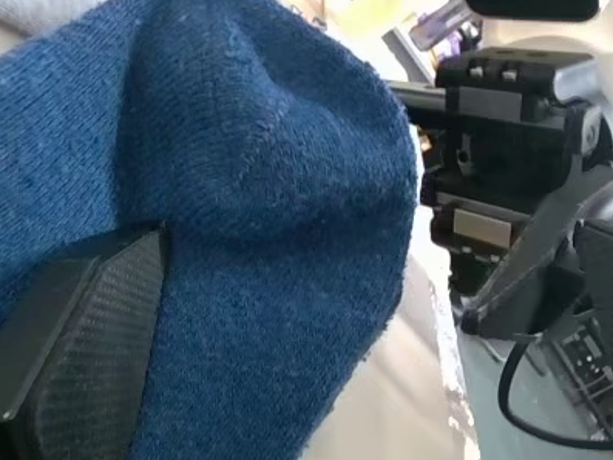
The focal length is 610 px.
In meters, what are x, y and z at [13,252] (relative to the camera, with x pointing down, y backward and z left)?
(0.003, -0.083, 0.040)

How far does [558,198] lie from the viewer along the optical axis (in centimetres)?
13.2

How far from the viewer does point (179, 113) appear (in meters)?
0.100

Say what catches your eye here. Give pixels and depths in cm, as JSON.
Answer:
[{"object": "blue sock", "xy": [206, 223], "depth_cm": 10.1}]

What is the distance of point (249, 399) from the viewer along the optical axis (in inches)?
3.74

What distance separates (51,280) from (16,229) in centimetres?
1.8

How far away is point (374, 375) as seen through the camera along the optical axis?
7.73 inches

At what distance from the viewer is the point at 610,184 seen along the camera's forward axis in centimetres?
13.5

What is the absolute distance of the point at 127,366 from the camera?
7.8 centimetres

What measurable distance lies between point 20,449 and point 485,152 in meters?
0.138

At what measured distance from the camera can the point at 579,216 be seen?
12.7cm

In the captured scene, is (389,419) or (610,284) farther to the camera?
(389,419)

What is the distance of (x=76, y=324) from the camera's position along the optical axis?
0.066 m

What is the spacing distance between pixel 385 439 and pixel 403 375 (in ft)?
0.122

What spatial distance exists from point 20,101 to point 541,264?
0.302 ft

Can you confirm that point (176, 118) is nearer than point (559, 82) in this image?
Yes

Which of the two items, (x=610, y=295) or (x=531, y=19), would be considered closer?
(x=610, y=295)

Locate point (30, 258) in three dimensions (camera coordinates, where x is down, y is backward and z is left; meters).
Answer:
(0.004, -0.085, 0.038)
